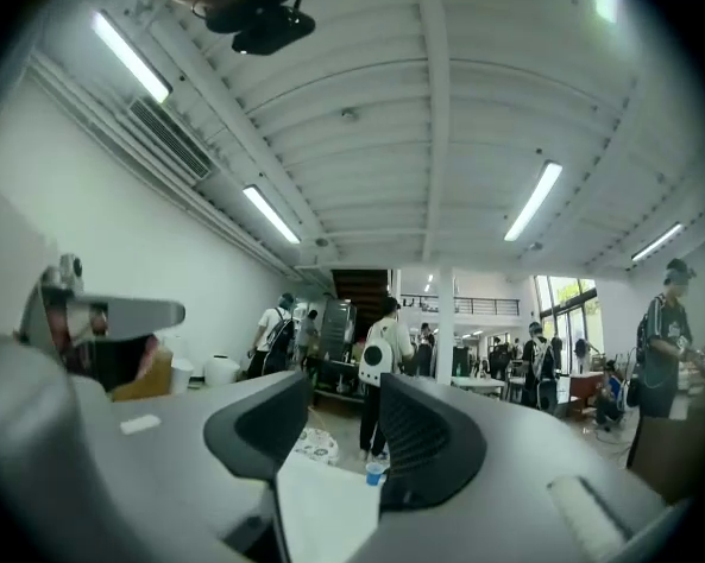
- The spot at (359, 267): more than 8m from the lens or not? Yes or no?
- No
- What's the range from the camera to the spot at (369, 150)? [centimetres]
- ~151.0cm
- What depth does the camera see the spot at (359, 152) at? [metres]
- ~1.544m
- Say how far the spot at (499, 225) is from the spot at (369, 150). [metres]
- ~2.023m
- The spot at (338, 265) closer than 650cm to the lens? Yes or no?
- Yes
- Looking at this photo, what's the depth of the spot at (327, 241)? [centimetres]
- ~254.5cm
